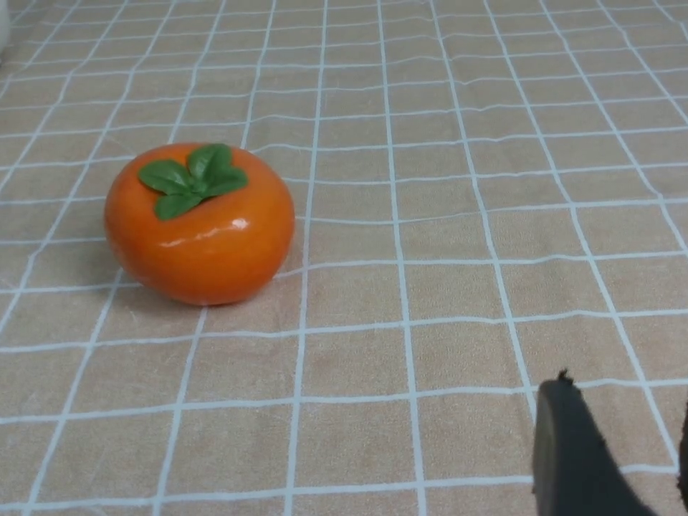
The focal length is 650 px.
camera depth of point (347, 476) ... 240 millimetres
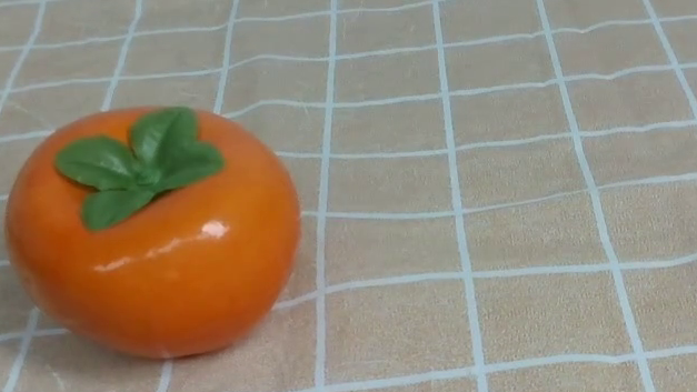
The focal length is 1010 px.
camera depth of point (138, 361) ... 317 millimetres
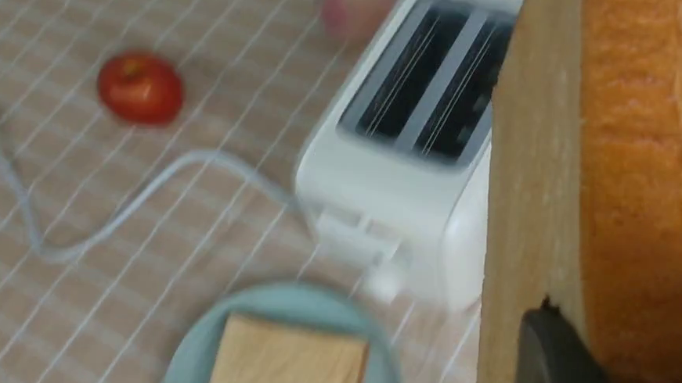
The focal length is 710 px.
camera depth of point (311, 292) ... 584 millimetres
